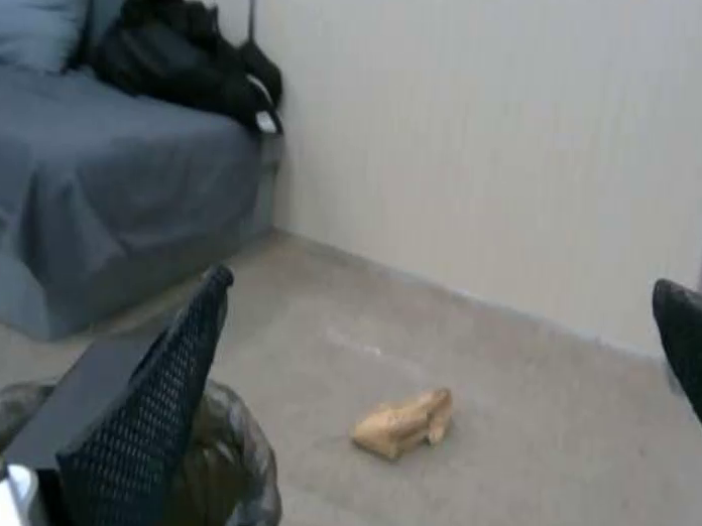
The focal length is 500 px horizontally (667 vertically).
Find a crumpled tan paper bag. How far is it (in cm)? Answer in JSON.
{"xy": [404, 421], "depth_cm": 84.6}
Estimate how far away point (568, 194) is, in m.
1.325
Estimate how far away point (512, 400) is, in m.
1.063
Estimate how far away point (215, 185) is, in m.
1.184
